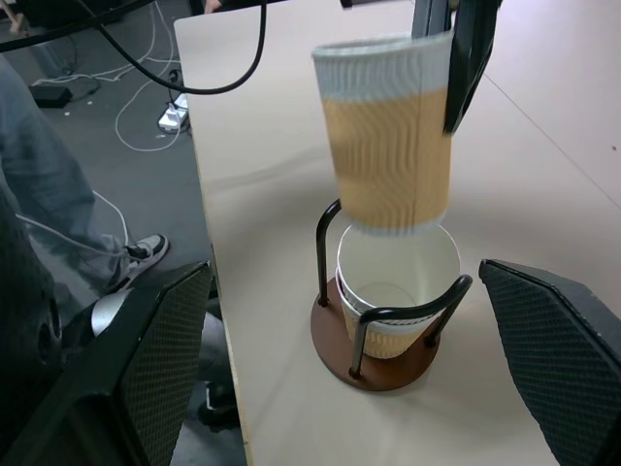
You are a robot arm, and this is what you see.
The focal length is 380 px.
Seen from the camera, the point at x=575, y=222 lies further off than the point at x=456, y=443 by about 9.9 cm.
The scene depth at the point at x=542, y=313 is 7.7 cm.
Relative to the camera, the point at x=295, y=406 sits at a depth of 28.1 cm.
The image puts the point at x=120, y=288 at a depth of 110.9 cm.
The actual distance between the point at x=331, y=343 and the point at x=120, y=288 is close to 98.4 cm.
